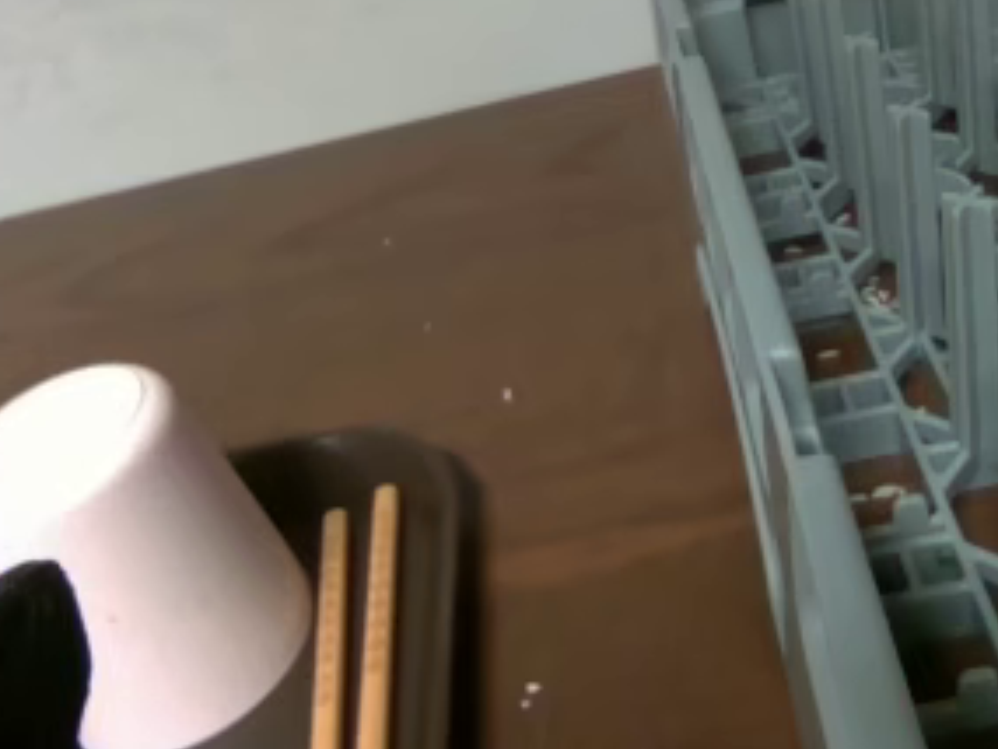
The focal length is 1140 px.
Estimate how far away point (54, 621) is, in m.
0.09
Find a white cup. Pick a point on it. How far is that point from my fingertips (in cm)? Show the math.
Where the fingertips would meet: pixel (607, 657), depth ≈ 9.5 cm
White cup: pixel (96, 484), depth ≈ 26.6 cm
Forward = object depth − fingertip depth = 26.6 − 9.5 = 17.1 cm
Right of the fingertips ≈ -12.1 cm
Down from the fingertips ≈ 2.3 cm
Distance = √(forward² + right² + down²) = √(17.1² + (-12.1)² + 2.3²) = 21.1 cm
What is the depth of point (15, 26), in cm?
57.7
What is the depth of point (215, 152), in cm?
62.2
